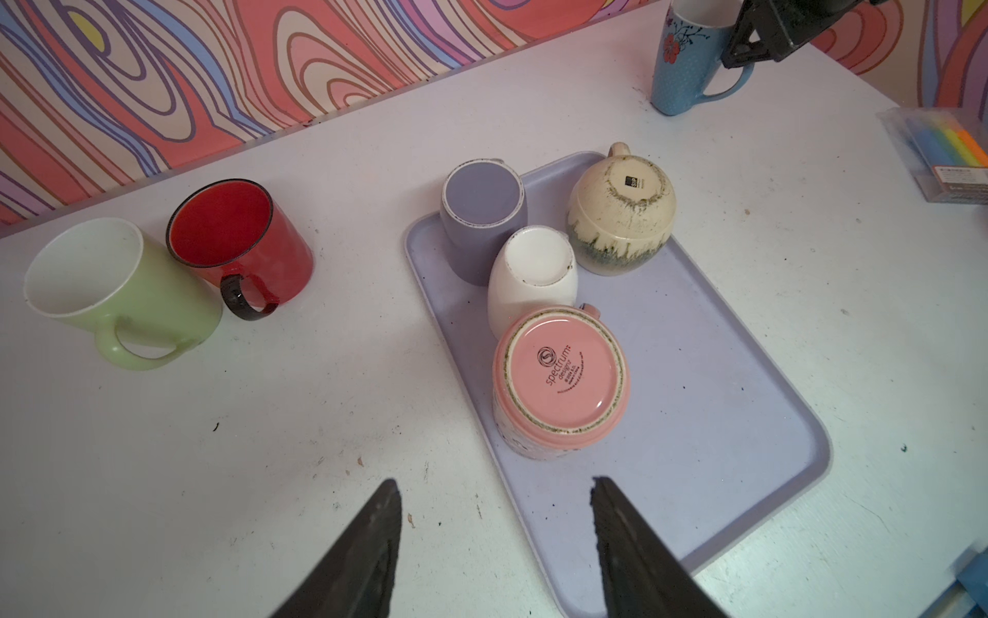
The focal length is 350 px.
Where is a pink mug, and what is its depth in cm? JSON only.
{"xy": [561, 375], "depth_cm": 21.5}
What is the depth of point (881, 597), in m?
0.262
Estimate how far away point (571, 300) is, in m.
0.275
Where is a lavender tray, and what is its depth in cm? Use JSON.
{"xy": [749, 427], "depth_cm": 30.9}
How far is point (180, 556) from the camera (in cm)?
27.5
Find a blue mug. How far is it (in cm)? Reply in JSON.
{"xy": [680, 69], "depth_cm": 41.2}
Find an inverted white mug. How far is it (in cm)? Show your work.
Location: (531, 268)
Endpoints: (487, 294), (574, 254)
Size in pixels = sqrt((574 - 487)^2 + (294 - 254)^2) = 96 px
Real size: about 7.4 cm
Distance from the camera = focal length * real size / size in pixels = 350 * 7.4 / 96 = 27.0 cm
